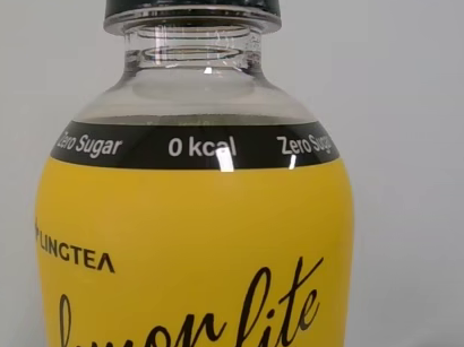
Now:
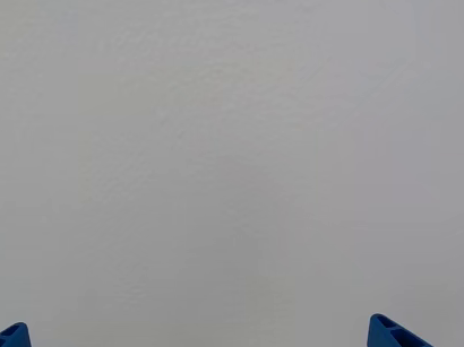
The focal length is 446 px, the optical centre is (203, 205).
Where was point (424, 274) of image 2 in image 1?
[390, 269]
